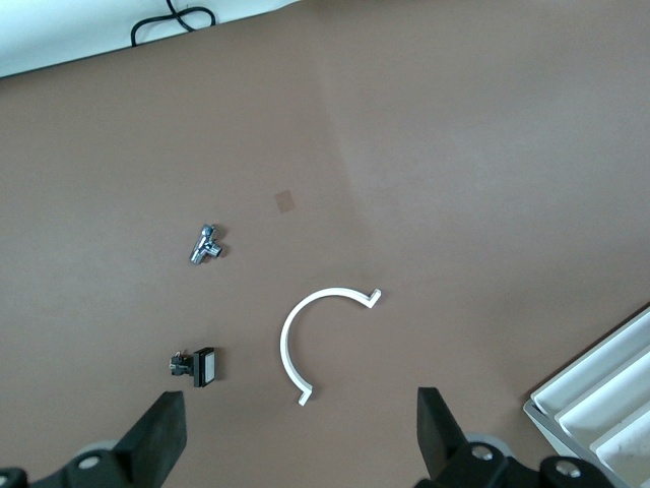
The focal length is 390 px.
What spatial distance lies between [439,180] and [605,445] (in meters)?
0.378

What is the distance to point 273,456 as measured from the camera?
0.582 m

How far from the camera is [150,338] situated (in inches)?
23.19

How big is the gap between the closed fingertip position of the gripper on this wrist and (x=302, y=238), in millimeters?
428

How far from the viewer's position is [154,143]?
0.591 metres

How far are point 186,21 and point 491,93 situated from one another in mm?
468

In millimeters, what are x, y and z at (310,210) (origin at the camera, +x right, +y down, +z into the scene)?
(-27, -56, 584)

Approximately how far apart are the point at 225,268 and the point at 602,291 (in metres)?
0.556

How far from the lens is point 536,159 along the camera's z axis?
1.891 ft

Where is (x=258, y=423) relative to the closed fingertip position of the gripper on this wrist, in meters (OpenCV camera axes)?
(-0.093, 0.198, 0.419)

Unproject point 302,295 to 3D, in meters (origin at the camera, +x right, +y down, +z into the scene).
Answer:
(-0.039, 0.069, 0.584)

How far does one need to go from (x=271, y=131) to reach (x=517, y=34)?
39.2 centimetres

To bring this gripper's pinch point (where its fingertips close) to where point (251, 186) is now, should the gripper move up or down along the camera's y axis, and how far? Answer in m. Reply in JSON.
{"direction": "up", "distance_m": 0.155}

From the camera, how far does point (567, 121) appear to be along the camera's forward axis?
1.889 feet

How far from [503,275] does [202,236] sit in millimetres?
445

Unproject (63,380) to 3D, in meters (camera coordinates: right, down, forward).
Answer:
(-0.402, 0.200, 0.592)

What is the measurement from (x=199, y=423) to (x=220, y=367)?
0.296ft

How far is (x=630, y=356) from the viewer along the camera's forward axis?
548 millimetres

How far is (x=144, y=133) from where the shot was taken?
0.592 metres

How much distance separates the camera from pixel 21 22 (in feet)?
1.743

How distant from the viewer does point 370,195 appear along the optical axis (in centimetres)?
58.2

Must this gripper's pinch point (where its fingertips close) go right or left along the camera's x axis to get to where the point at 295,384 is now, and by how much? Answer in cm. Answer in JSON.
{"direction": "left", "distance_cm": 3.9}
